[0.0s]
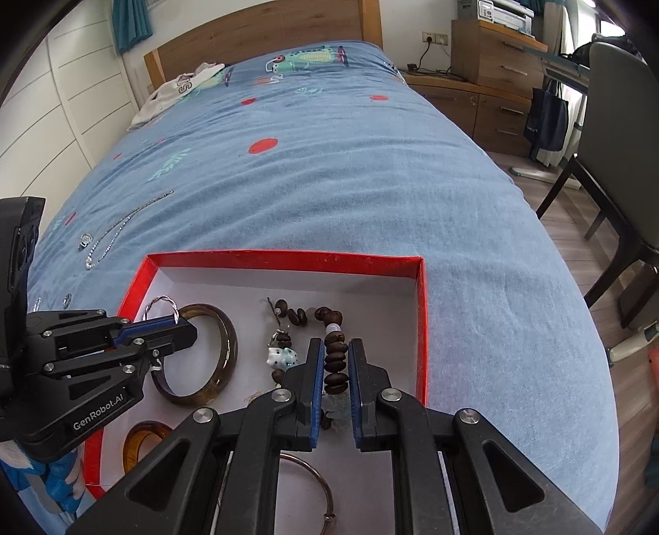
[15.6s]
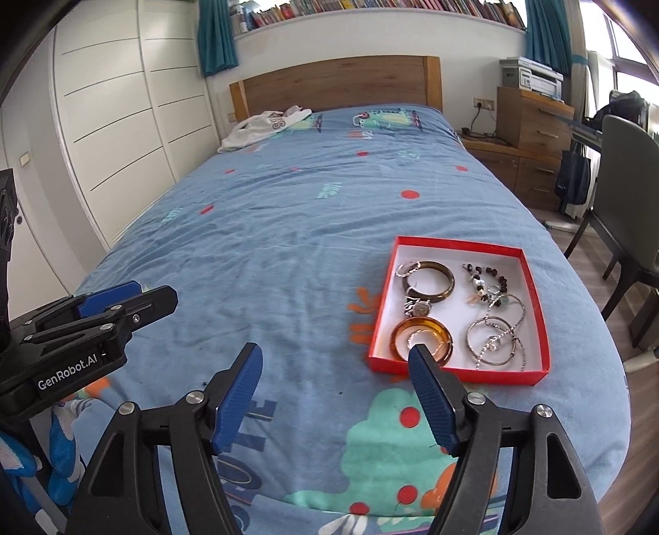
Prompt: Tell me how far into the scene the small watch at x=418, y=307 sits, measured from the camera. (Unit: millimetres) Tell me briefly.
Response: 305 millimetres.

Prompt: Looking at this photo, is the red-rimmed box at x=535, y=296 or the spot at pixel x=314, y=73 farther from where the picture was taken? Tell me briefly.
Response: Looks like the spot at pixel x=314, y=73.

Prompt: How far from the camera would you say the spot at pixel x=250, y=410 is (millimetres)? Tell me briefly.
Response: Depth: 252 millimetres.

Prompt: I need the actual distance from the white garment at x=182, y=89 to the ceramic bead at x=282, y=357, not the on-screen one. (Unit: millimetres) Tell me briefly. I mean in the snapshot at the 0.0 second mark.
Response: 1458 millimetres or so.

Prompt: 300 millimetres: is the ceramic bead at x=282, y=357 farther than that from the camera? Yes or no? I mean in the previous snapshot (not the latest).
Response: no

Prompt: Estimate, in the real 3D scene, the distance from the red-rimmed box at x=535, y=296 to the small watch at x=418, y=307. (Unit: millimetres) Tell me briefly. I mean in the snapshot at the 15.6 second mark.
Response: 162 millimetres

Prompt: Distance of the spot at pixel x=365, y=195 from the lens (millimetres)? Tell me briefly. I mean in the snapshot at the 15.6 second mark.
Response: I'd say 577 millimetres.

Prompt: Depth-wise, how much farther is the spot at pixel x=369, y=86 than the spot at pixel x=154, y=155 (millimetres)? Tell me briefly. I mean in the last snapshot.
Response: The spot at pixel x=369, y=86 sits 198 millimetres further back.

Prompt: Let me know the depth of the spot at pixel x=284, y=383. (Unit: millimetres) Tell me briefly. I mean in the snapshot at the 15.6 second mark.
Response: I'd say 269 millimetres.

